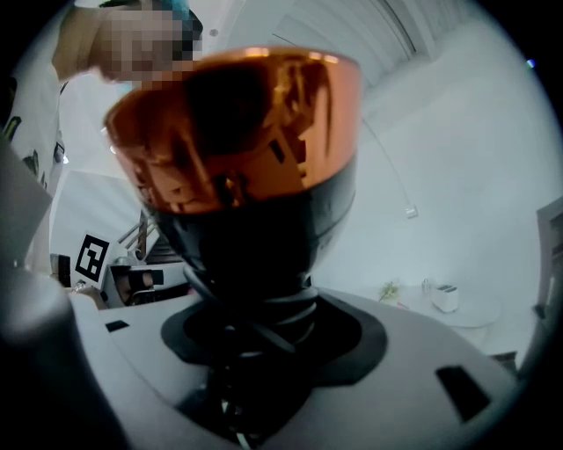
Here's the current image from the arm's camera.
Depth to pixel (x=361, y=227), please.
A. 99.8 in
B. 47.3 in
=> B
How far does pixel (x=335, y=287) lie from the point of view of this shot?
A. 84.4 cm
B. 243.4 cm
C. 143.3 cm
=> C
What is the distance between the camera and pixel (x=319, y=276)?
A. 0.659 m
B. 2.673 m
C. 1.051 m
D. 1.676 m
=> D
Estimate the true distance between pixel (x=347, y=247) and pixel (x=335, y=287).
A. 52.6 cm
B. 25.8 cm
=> A
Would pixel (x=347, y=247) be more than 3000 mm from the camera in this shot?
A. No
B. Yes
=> A
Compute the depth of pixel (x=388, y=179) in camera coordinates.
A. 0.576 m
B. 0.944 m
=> B
